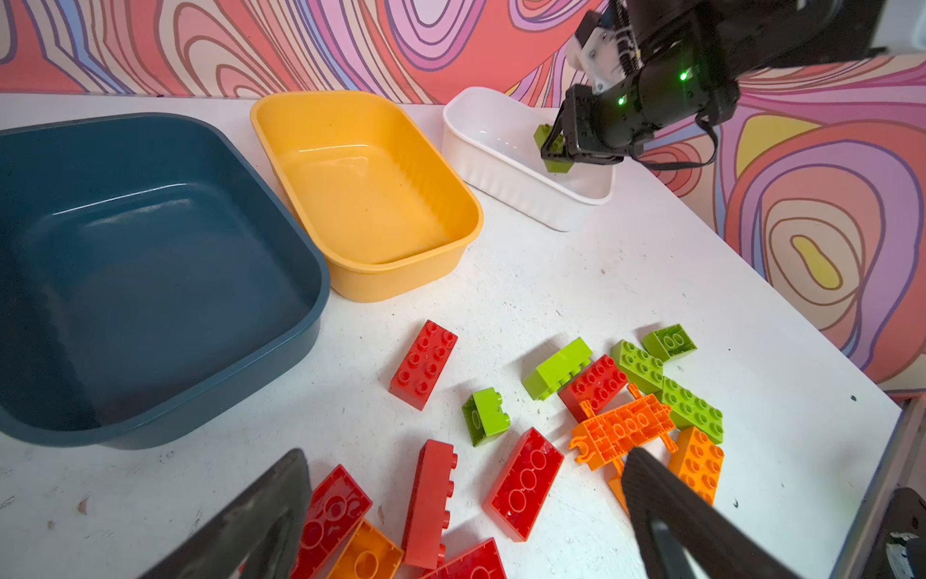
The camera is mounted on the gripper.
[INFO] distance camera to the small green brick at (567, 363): 29.4 cm.
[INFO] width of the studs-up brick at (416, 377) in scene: 3.1 cm.
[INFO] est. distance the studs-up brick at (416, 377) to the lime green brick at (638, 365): 22.7 cm.
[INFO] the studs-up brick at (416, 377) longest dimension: 6.5 cm.
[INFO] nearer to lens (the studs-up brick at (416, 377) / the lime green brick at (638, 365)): The studs-up brick.
